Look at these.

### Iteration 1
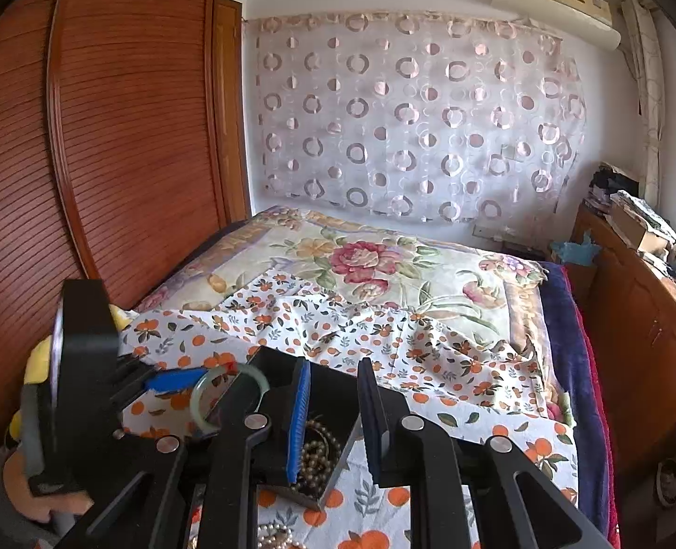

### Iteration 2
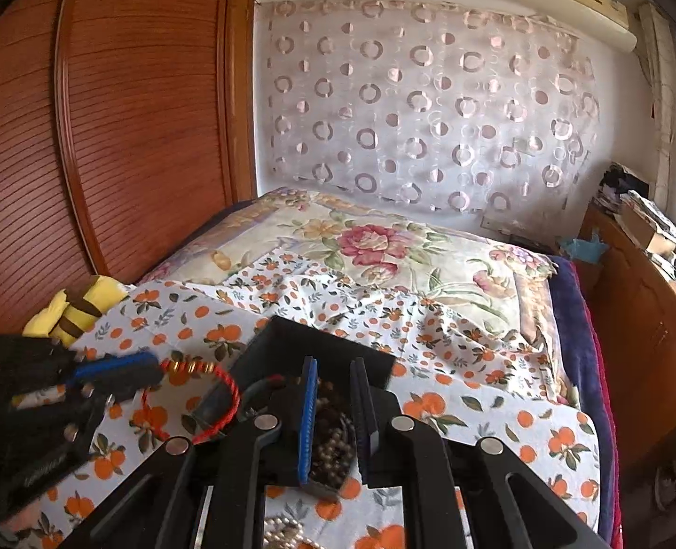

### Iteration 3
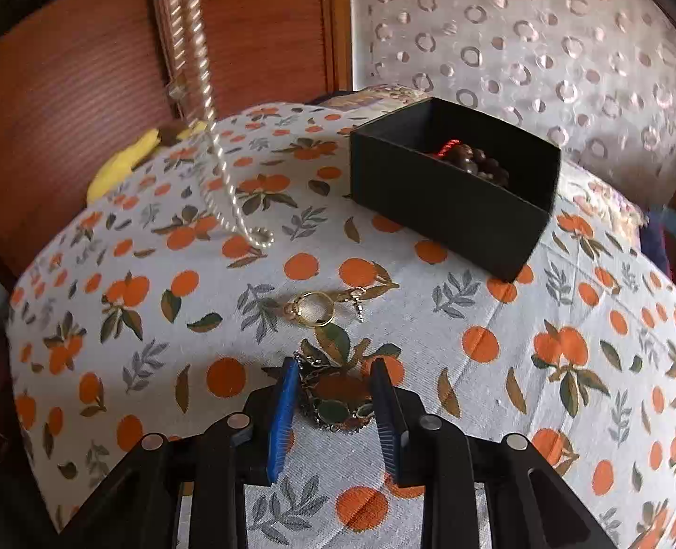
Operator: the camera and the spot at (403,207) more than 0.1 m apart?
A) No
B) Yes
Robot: B)
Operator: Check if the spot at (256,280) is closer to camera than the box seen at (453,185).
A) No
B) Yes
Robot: A)
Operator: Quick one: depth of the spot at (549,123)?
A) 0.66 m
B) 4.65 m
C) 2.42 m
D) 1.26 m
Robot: D)
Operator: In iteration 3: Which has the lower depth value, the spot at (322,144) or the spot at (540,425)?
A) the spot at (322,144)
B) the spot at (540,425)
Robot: B)
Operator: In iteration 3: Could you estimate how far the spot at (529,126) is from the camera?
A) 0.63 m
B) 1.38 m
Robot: B)
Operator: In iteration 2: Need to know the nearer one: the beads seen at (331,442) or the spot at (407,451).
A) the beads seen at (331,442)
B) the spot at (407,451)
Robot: B)
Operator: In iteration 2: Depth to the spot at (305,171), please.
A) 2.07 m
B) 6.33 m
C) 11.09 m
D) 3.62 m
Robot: A)
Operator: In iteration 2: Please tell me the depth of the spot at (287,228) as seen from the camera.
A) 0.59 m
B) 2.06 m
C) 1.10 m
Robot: C)
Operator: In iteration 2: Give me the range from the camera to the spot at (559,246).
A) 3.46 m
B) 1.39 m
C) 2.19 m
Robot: B)
